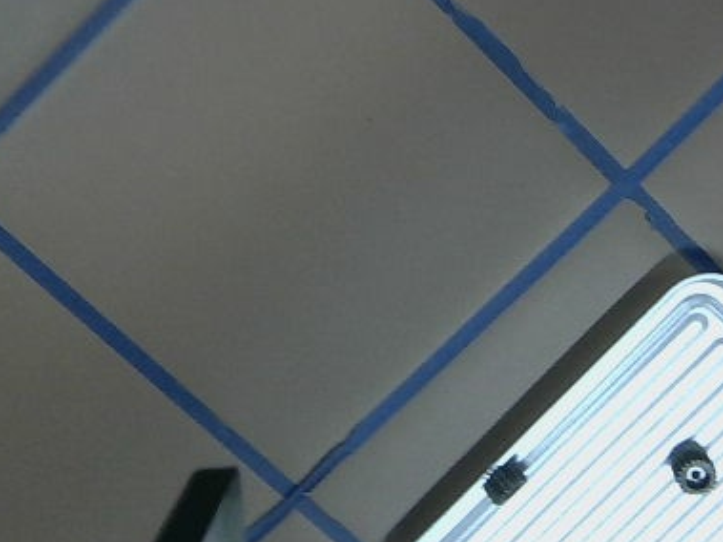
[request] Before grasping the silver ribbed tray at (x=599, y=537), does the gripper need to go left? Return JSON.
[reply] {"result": false}
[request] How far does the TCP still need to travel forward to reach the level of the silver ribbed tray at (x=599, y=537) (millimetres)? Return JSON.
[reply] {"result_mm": 300}
